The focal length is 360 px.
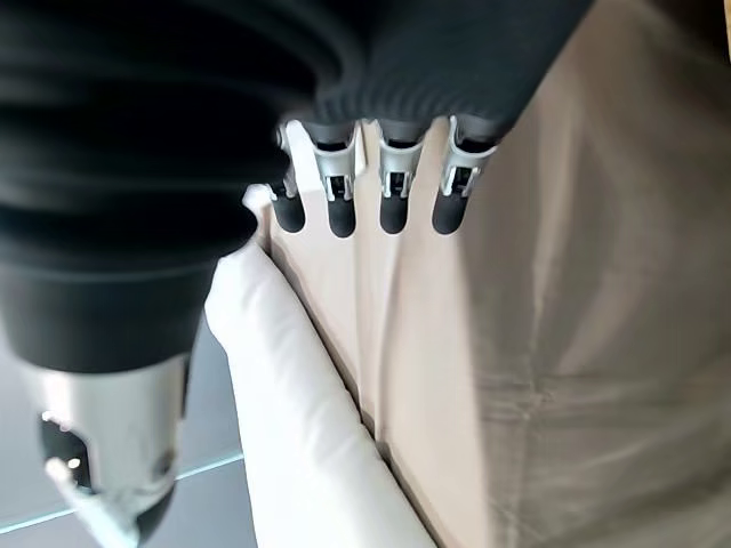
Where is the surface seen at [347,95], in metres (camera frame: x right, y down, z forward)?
(0.000, -0.043, 0.079)

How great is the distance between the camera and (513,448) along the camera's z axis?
262mm

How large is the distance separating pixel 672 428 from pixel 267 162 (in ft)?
1.215

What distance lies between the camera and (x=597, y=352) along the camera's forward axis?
0.864 feet

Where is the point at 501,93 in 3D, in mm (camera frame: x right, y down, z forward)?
(35, -45, 83)

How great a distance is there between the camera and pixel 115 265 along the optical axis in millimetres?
53

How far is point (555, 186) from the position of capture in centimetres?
24.5

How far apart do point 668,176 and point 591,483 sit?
23.3 centimetres

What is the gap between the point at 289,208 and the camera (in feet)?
0.557

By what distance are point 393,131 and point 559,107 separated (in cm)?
18.3

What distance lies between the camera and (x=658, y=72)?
0.250 metres

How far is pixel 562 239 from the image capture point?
0.821 feet

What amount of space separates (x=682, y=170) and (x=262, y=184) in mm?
330

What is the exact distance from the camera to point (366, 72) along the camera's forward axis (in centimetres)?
7.3

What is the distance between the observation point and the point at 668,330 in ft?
0.898

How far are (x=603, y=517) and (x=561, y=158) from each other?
27.1cm

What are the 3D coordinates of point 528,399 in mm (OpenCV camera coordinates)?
(129, 77, 259)

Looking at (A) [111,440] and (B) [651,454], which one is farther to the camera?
(B) [651,454]

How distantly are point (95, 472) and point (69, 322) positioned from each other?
0.035 meters

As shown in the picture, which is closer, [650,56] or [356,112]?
[356,112]
